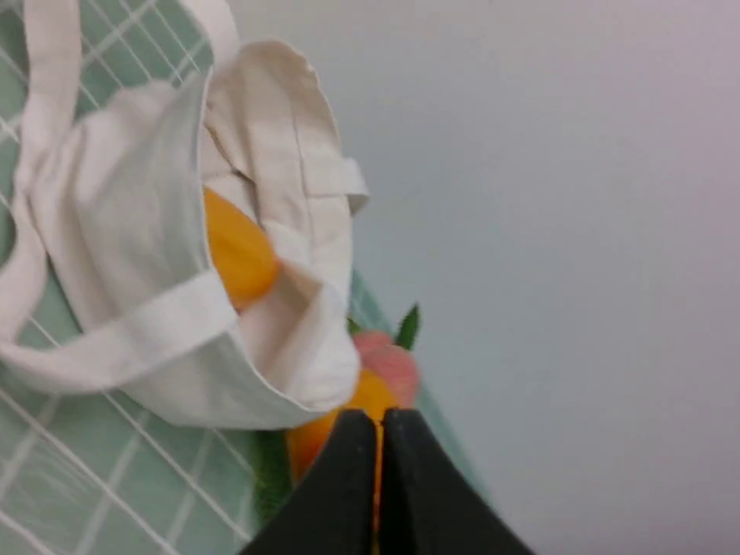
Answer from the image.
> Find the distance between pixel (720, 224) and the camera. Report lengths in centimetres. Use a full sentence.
Pixel (720, 224) is at a depth of 59.5 cm.
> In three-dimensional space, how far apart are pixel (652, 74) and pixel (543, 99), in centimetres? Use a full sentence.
The direct distance between pixel (652, 74) and pixel (543, 99) works out to 8.4 cm.
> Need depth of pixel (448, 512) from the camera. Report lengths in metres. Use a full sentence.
Relative to the camera, pixel (448, 512) sits at a depth of 0.082 m.
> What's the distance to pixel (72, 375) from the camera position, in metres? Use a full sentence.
Pixel (72, 375) lies at roughly 0.223 m from the camera.
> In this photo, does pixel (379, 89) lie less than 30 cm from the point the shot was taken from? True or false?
False.
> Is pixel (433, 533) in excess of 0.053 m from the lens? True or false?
True.
